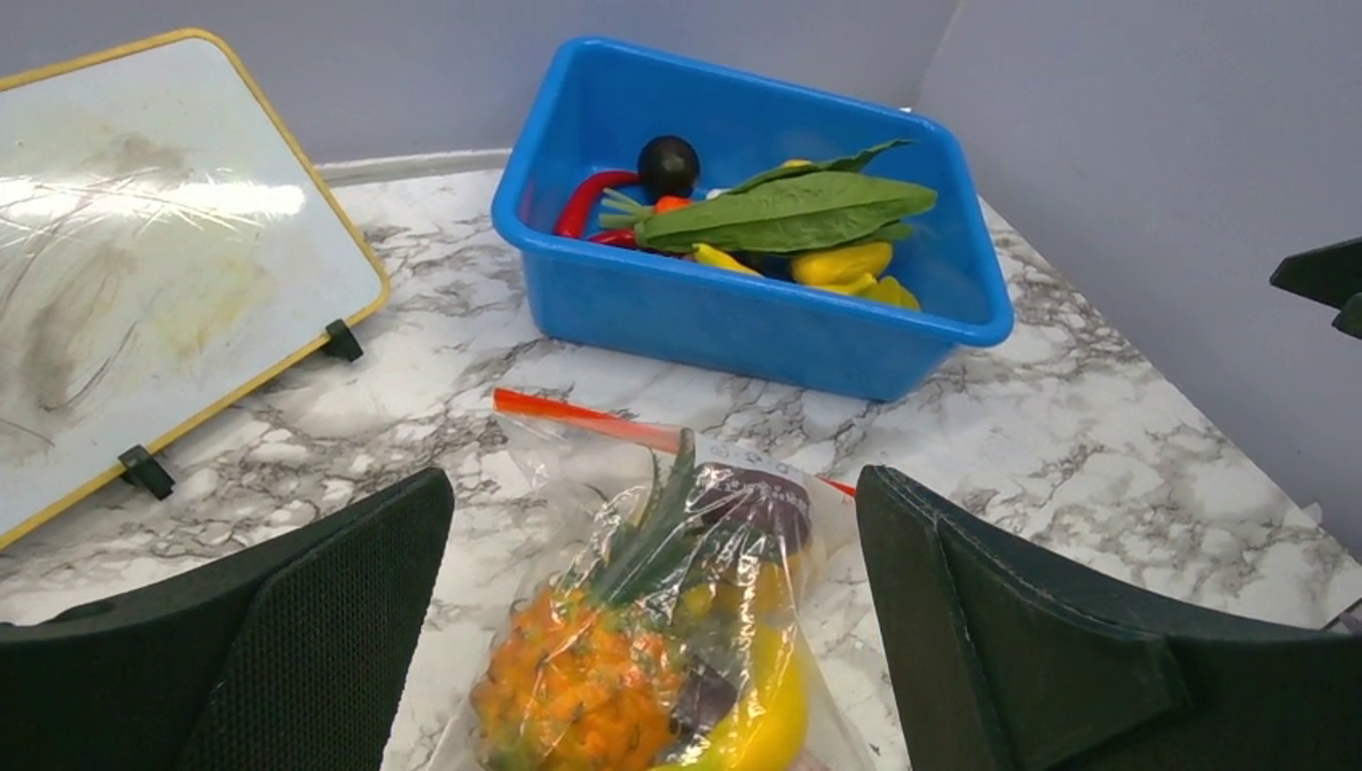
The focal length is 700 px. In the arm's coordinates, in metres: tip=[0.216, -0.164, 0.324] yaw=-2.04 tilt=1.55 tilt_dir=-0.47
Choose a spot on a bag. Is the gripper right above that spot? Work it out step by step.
Bag: at (649, 667)
Where the gripper would land: (575, 721)
Offset right in the picture ≈ 0.032 m
Offset up in the picture ≈ 0.024 m
Picture right, in the arm's axes = (cos(yaw), sin(yaw)) = (cos(-2.04), sin(-2.04)) = (-0.452, -0.892)
Picture up, in the arm's axes = (-sin(yaw), cos(yaw)) = (0.892, -0.452)
Move = offset right × picture right + offset up × picture up = 0.032 × (-0.452, -0.892) + 0.024 × (0.892, -0.452) = (0.007, -0.039) m
Goal = tip + move = (0.216, -0.164) + (0.007, -0.039) = (0.223, -0.203) m
Distance to move = √(0.007² + (-0.039)²) = 0.040 m
Lined up (within 0.02 m)? 0.040 ≥ 0.02, so no
